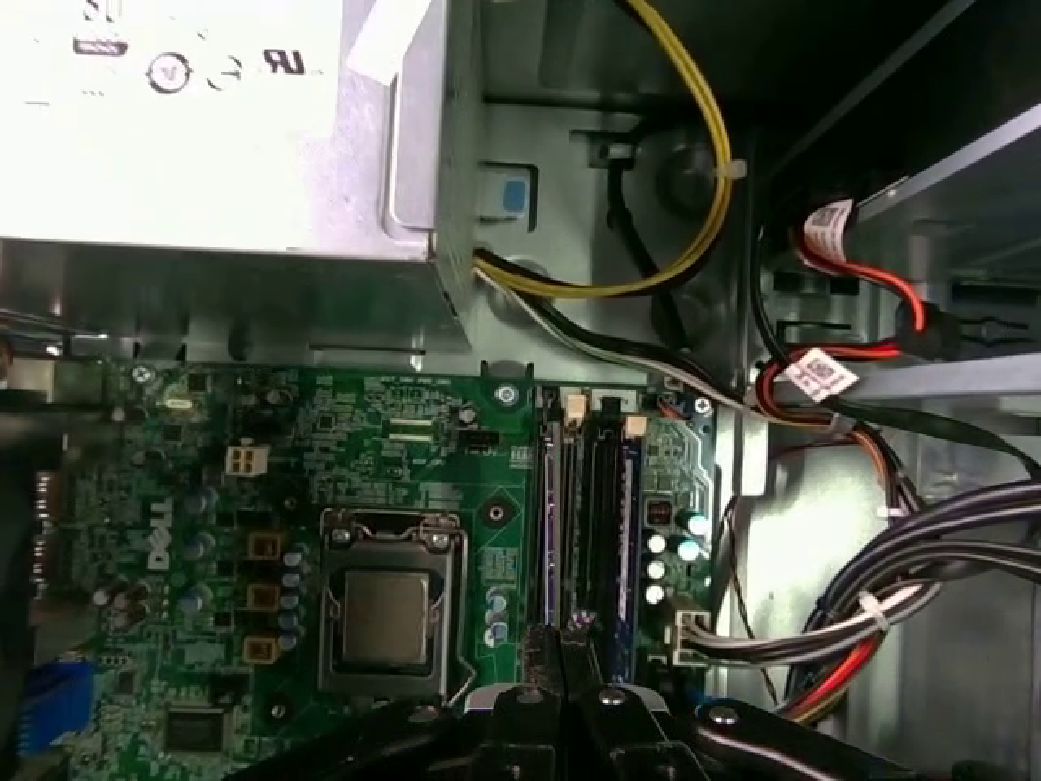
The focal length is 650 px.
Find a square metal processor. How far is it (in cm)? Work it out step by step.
Pixel: (384, 602)
Edge pixels: (385, 571), (385, 666)
Span in the image = 666 - 571 = 95 px
Actual span ≈ 3.4 cm
Distance = focal length × actual span / span in the image = 650 × 3.4 / 95 = 23.3 cm
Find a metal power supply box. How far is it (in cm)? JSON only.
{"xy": [254, 166], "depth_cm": 9.6}
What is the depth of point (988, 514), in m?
0.17
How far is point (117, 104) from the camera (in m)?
0.10
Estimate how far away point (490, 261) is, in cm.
22.3
